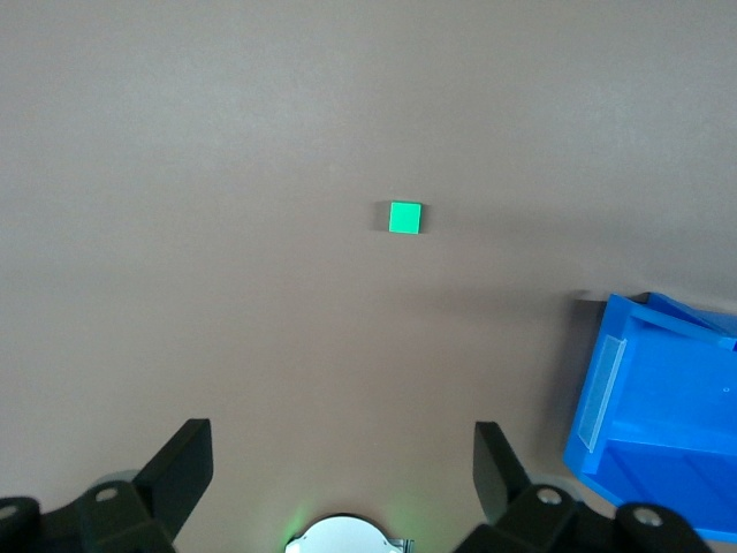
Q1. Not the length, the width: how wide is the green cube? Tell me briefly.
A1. The green cube: about 1.4 inches.

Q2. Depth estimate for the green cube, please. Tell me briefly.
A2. Roughly 21.2 inches from the viewpoint.

